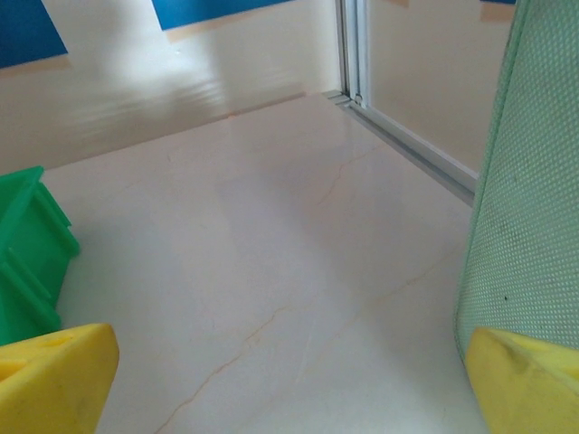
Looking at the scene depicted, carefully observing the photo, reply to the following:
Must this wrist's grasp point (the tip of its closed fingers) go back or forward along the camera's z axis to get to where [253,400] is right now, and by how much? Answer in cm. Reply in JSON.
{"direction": "forward", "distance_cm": 10.7}

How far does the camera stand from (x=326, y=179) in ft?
1.196

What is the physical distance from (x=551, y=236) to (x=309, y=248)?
0.178m

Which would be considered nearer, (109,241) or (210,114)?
(109,241)

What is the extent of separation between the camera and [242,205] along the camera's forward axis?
1.152ft

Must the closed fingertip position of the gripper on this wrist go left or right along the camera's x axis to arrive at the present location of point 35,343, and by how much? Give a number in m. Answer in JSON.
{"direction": "left", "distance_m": 0.058}

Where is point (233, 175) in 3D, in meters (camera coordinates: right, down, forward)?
(-0.061, -0.046, 0.400)

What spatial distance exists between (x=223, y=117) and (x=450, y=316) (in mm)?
464

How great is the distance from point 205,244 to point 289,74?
36.8cm

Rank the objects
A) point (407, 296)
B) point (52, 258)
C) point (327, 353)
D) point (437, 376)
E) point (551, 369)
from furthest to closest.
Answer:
point (52, 258)
point (407, 296)
point (327, 353)
point (437, 376)
point (551, 369)

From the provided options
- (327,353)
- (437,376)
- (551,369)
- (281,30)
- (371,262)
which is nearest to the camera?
(551,369)

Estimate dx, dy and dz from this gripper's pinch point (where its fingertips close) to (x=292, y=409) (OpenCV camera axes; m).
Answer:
(0.001, 0.071, 0.099)

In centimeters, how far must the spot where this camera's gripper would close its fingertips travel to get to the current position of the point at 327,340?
13.8

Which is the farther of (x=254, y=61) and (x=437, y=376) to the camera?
(x=254, y=61)

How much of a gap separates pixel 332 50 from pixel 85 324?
51.5cm

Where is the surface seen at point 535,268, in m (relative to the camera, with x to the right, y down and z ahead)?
(0.100, 0.021, 0.142)

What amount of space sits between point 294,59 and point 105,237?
1.282 ft

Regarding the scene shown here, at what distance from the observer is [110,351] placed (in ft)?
0.303

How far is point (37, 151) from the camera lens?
1.684 ft

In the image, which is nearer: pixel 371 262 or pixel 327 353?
pixel 327 353

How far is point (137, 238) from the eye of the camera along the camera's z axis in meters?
0.336

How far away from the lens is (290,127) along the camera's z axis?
1.562ft

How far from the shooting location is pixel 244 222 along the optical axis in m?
0.329

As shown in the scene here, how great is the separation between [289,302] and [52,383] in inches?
7.39

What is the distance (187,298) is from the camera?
26.7 cm

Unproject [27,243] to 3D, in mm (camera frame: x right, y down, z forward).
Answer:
(-191, 20, 258)

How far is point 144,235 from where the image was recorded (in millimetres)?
339
